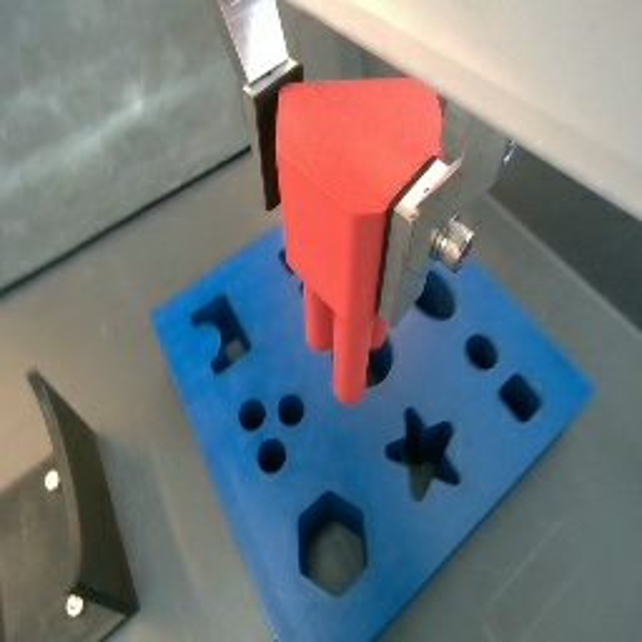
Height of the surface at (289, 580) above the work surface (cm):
5.0
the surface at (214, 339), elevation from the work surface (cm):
5.0
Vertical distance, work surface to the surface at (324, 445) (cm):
5.0
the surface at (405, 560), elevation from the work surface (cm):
5.0
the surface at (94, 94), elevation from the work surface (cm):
7.5
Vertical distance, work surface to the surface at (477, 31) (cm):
25.0
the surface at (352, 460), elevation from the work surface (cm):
4.9
